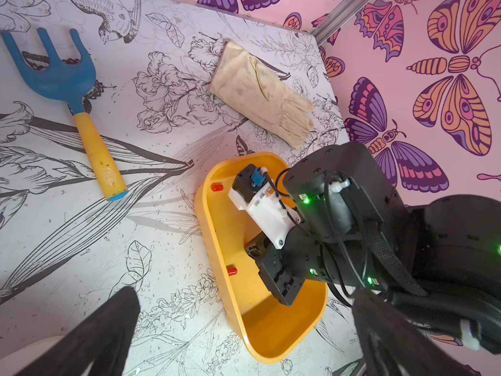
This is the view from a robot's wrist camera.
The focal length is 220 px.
Query: How far in front of the tool tip does the blue fork at pixel (63,82) sit along the tool axis, ignoring sideways offset? Roughly is fine. Say it as you would aloud.
Result: Twenty-one centimetres.
Query: How far in front of the tool tip does the beige glove at pixel (247,86) sit along the tool axis, ignoring sideways offset? Roughly is fine. Say it as you would aloud.
Result: Forty centimetres.
Query: How far in front of the tool tip does the yellow handle at pixel (114,187) sit along the tool axis, ignoring sideways offset? Roughly is fine. Say it as you would aloud.
Result: Sixteen centimetres.
Query: Looking through the gripper camera, what's the vertical distance between the gripper's aim line and the blue fork at pixel (63,82)? Roughly is fine. Say it as you would aloud.
Result: Six centimetres up.
